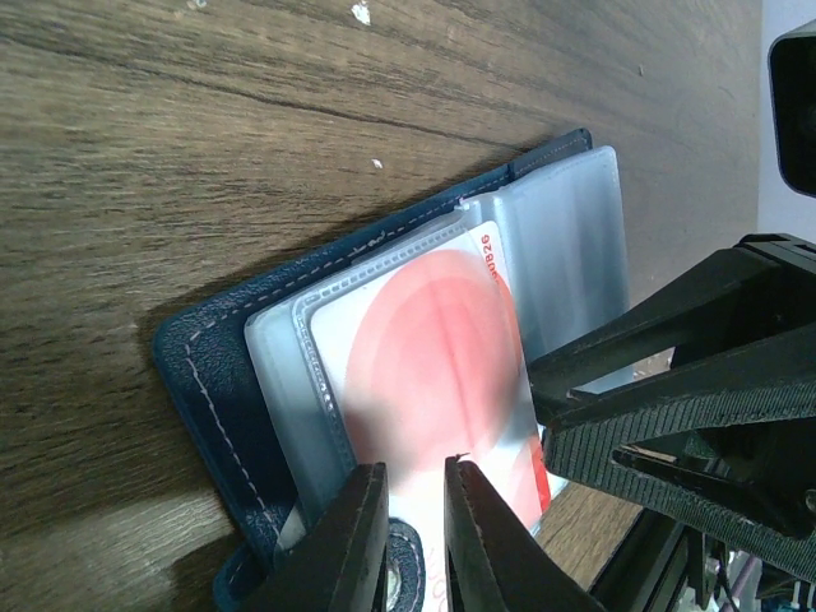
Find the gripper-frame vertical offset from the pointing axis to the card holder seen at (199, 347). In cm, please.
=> Up 3.5 cm
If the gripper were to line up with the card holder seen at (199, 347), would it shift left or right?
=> Left
